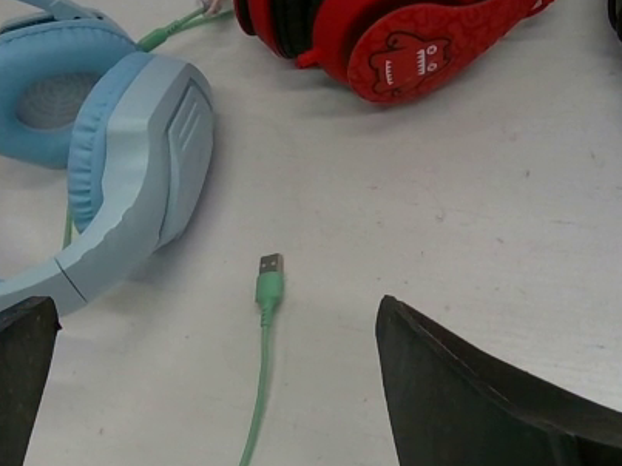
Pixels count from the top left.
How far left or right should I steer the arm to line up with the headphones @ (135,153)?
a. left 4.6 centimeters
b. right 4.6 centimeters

a. left 4.6 centimeters

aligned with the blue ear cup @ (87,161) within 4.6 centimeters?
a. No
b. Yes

a. No

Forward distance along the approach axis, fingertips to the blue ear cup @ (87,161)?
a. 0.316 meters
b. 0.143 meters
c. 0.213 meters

b. 0.143 meters

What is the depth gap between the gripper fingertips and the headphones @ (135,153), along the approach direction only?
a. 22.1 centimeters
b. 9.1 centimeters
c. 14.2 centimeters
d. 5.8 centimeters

c. 14.2 centimeters

